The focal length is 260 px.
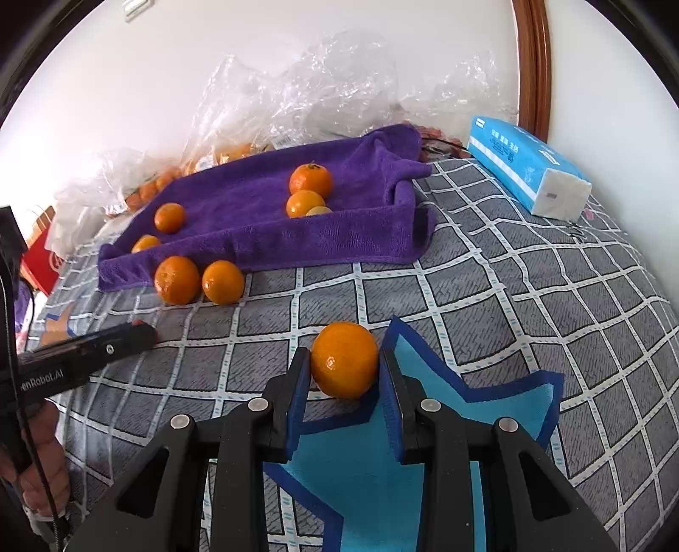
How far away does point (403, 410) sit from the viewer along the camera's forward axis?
7.3 cm

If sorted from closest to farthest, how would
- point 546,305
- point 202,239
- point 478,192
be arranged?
point 546,305
point 202,239
point 478,192

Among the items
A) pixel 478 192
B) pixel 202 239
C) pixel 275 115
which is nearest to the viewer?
pixel 202 239

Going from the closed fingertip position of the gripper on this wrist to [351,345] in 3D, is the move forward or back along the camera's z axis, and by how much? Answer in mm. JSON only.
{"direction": "back", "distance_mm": 22}

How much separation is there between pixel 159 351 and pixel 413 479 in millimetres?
179

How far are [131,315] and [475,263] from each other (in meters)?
0.29

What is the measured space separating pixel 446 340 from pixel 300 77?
0.38 m

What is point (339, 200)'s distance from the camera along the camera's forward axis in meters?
0.25

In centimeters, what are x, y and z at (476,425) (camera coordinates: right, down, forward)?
(4.2, 4.3, 6.7)

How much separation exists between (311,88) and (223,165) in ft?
0.55

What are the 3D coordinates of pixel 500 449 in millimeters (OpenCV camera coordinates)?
(43, 43, 52)

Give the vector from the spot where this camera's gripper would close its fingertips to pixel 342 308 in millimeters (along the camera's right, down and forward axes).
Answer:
(-2, -25, 31)

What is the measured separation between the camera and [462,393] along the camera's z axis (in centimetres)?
11.1

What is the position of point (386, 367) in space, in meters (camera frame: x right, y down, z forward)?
(0.016, 0.030, 0.098)

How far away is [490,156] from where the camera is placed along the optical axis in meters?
0.24

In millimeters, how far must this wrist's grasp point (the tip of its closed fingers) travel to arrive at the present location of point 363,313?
36

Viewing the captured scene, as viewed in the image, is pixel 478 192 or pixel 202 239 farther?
pixel 478 192

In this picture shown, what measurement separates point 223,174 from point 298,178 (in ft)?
0.56

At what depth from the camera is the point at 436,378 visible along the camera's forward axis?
12.0 centimetres

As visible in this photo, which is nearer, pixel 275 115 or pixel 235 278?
pixel 235 278

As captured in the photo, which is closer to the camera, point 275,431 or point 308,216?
point 275,431

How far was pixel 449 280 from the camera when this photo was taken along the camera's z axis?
0.16 m

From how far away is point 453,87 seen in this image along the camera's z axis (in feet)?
1.02

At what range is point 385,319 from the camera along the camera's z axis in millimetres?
150

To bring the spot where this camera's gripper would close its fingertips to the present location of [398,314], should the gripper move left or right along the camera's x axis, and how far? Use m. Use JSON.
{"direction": "right", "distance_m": 0.030}

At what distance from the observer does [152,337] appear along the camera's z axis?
0.14 m

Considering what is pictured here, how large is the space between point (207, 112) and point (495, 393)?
53.7 centimetres
